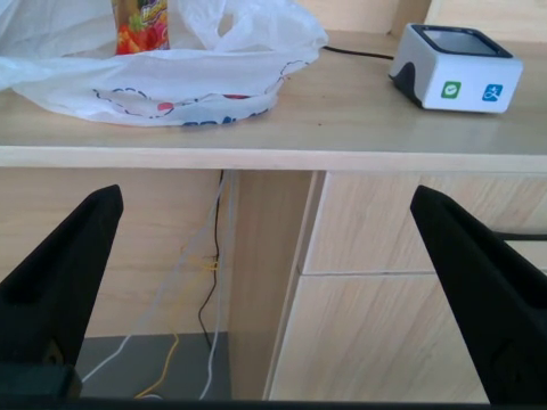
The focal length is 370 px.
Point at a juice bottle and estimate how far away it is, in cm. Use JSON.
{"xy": [147, 32], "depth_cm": 37.5}
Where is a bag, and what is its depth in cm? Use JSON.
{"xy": [35, 44], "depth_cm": 35.5}
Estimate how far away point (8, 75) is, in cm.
27.2
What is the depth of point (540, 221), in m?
0.394
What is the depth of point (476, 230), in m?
0.105
